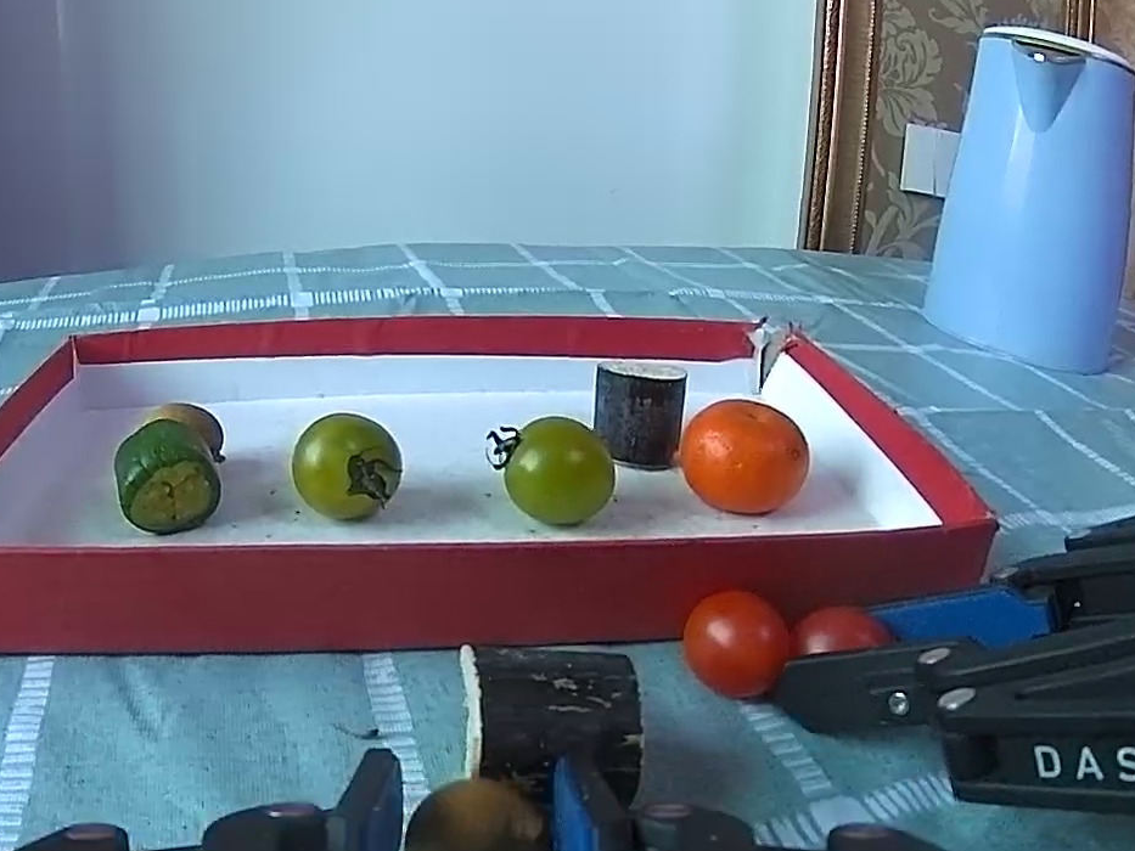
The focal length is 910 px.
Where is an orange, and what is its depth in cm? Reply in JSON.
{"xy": [741, 451], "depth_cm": 29.5}
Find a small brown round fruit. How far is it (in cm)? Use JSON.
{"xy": [478, 835], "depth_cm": 14.4}
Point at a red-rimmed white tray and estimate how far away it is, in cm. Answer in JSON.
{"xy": [18, 551], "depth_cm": 20.4}
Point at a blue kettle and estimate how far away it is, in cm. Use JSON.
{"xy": [1032, 243], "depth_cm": 50.1}
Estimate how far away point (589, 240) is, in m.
1.168
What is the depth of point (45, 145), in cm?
109.2
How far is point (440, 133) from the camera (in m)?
1.103
